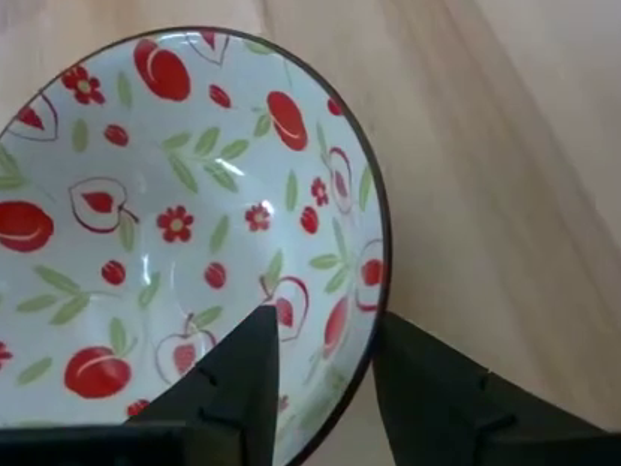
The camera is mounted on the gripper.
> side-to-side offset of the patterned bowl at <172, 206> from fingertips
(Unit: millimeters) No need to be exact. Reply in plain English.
49mm left, more or less.
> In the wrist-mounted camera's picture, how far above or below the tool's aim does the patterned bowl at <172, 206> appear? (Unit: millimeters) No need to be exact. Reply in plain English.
Estimate: 11mm up.
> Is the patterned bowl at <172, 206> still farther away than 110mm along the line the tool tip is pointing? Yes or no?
No
